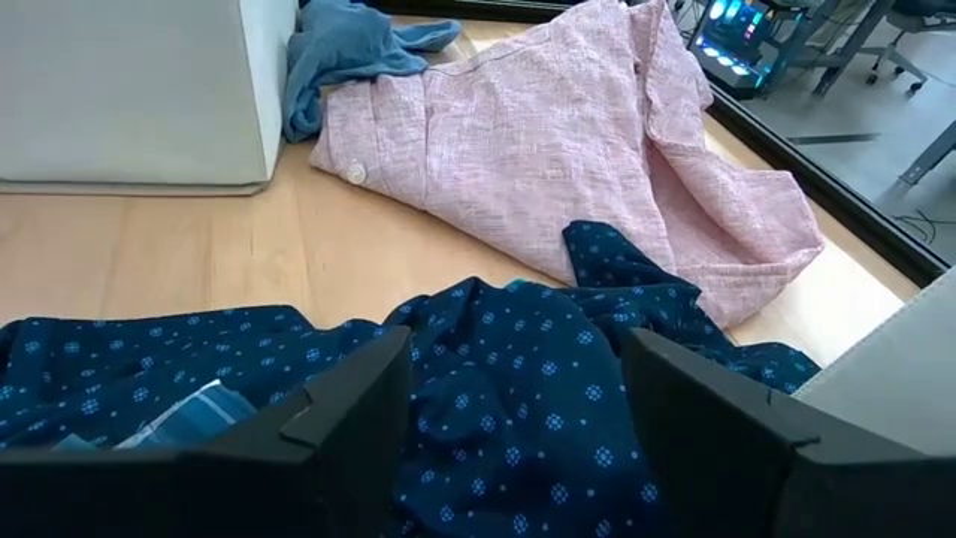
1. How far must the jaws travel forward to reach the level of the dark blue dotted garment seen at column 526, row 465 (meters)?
Something like 0.018 m.
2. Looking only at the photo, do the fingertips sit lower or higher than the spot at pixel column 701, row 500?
The fingertips are higher in the photo.
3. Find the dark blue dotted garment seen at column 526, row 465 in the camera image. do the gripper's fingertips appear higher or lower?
In the camera image, the gripper's fingertips appear higher than the dark blue dotted garment seen at column 526, row 465.
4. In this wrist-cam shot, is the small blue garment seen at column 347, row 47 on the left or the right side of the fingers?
Should be left.
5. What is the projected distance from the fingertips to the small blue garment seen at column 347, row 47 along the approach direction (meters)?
Looks like 0.320 m.
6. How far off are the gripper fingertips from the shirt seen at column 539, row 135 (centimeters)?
My estimate: 24.6 cm.
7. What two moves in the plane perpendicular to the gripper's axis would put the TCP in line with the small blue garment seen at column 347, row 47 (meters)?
The sideways and vertical offset from the gripper's axis to the small blue garment seen at column 347, row 47 is 0.108 m to the left and 0.086 m up.
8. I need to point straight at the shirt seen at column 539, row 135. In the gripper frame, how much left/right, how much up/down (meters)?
To line the gripper up with the shirt seen at column 539, row 135 in its own frame, it should move 0.036 m to the right and 0.026 m up.
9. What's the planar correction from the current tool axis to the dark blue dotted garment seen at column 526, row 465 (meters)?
It's 0.006 m to the right and 0.049 m down.
